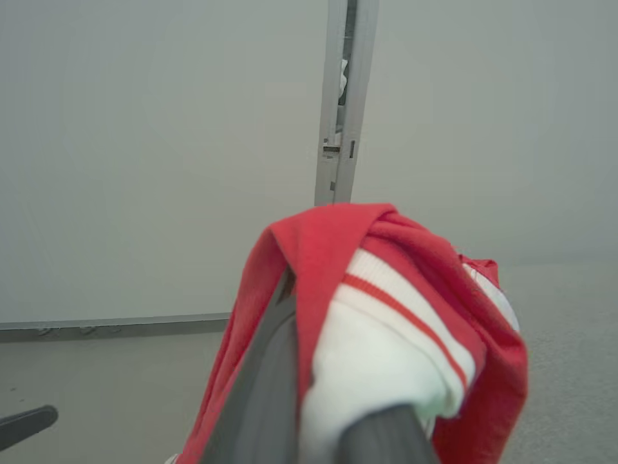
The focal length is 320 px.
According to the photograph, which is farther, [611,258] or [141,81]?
[611,258]

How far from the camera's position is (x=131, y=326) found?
0.81 m

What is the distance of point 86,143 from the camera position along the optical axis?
548mm

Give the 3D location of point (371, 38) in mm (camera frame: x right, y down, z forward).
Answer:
(112, -343, 559)

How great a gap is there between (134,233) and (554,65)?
917 millimetres

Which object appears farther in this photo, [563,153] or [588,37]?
[563,153]

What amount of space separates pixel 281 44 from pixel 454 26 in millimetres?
316

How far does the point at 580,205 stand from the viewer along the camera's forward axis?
800mm

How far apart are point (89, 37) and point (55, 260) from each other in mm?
434

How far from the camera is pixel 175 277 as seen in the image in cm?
69.9

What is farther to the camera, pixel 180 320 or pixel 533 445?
pixel 180 320

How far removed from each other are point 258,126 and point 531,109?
0.57 meters

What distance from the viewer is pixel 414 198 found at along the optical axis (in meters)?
0.72

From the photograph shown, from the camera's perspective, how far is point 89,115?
528mm

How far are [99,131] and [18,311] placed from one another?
0.46 m

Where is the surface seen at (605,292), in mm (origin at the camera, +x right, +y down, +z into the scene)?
(418, 86, 436)

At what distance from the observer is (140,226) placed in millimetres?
635

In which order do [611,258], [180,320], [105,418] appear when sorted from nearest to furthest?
[105,418], [180,320], [611,258]

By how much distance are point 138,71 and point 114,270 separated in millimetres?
404

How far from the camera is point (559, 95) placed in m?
0.65

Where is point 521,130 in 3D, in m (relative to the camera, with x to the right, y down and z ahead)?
(0.458, -0.219, 0.679)

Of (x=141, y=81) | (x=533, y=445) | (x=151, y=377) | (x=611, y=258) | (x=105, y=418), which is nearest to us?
(x=533, y=445)

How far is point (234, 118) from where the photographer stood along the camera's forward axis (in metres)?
0.57
